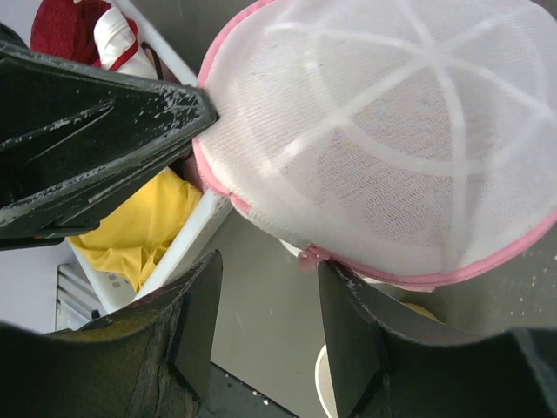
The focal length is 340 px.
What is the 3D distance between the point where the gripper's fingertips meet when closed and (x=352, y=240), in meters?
0.045

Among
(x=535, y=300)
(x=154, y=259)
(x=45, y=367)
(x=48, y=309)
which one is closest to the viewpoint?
(x=45, y=367)

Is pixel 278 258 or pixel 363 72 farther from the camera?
pixel 278 258

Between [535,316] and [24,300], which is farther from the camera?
[24,300]

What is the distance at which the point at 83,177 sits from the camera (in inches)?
4.34

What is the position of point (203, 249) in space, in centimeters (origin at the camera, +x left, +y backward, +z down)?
(9.5, -43.3, 4.8)

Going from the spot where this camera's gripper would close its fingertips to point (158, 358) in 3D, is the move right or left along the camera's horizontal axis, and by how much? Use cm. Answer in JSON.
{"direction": "left", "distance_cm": 2.0}

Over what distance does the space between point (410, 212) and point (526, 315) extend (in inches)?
8.25

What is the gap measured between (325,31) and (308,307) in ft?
0.938

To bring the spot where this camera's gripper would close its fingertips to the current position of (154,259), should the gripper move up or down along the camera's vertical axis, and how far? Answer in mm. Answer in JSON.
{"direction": "down", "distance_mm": 26}

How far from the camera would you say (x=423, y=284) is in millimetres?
119

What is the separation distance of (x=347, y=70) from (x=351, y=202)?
46mm

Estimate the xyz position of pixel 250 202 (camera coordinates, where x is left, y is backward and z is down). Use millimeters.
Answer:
(10, -116, -3)

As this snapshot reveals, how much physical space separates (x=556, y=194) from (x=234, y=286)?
34.2 centimetres

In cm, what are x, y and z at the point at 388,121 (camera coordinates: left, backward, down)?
(-3.8, -11.6, -3.1)

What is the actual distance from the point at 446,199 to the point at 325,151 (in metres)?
0.044

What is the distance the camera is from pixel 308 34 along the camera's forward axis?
0.121m

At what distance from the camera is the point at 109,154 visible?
11.8cm

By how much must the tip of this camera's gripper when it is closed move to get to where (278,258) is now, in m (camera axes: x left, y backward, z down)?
(-0.003, -0.223, 0.030)

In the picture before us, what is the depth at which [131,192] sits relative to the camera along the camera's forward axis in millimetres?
140

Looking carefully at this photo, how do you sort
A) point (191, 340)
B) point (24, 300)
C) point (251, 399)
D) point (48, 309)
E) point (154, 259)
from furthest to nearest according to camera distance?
point (48, 309) > point (24, 300) > point (251, 399) > point (154, 259) > point (191, 340)

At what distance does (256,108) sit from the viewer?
4.57 inches

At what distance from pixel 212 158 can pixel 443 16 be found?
0.099 metres

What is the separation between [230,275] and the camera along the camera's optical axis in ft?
1.353

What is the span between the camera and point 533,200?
0.117m

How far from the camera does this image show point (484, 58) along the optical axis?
12.1cm

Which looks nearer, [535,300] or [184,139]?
[184,139]
